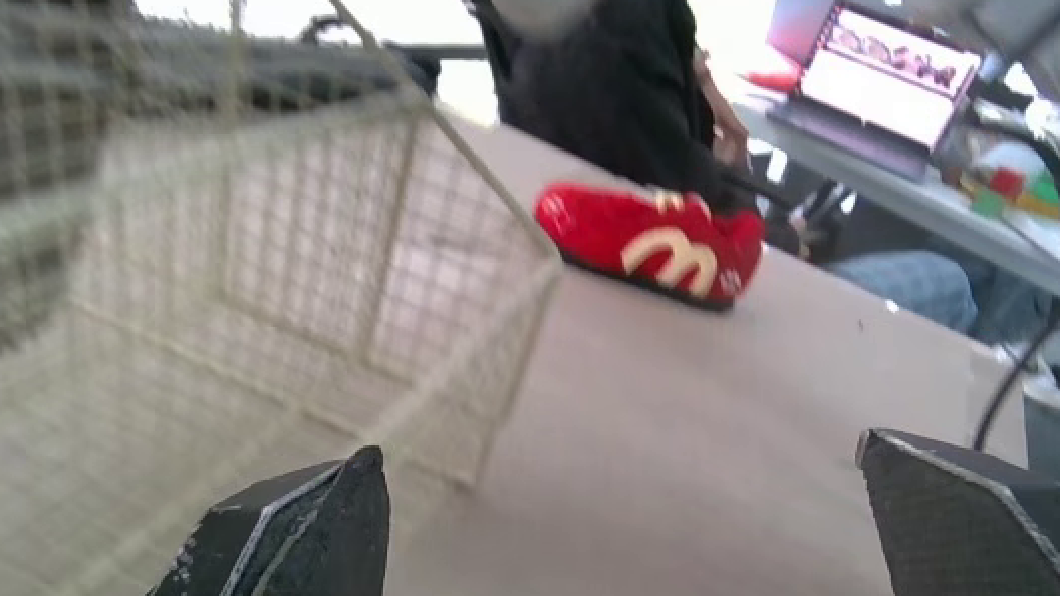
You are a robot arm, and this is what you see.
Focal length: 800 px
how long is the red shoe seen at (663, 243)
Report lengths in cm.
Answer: 15.5
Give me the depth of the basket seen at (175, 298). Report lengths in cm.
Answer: 36.5
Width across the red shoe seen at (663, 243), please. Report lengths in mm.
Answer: 60
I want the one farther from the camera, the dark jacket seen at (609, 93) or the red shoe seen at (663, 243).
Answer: dark jacket
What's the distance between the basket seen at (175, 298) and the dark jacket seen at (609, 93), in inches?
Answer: 24.4
